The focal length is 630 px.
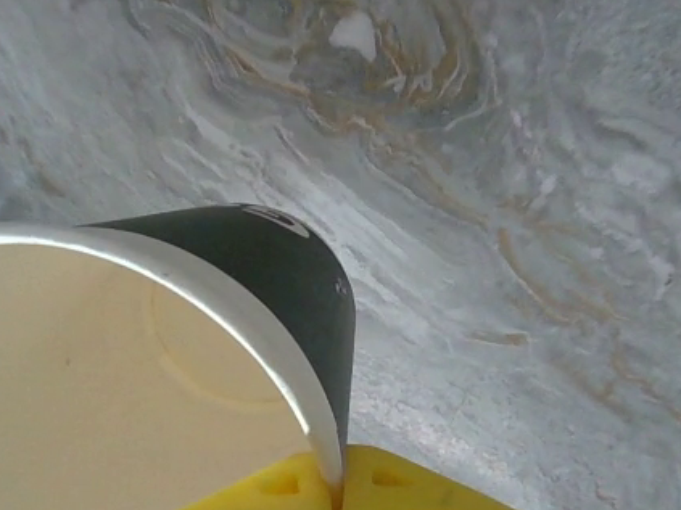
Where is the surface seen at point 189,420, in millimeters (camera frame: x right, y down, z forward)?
(-38, 41, 157)

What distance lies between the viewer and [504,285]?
0.282m

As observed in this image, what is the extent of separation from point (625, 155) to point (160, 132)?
207mm

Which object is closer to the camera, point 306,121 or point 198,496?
point 198,496

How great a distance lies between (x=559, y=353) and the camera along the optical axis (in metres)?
0.284

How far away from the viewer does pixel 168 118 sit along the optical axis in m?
0.292

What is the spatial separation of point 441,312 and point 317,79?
119 millimetres

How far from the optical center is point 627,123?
26.0cm

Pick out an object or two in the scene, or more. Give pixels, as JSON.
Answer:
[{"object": "cup", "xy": [280, 277]}]

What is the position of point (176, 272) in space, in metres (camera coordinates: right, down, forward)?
(-0.021, 0.002, 0.079)

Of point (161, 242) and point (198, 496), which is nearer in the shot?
point (161, 242)

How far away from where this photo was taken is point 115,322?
0.498 feet

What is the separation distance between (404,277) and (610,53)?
0.417 ft

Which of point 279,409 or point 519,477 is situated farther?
point 519,477

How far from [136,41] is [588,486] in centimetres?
29.4

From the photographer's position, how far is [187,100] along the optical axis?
28.9cm

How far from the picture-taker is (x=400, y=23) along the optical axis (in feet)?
0.877

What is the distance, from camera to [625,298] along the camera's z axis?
274mm
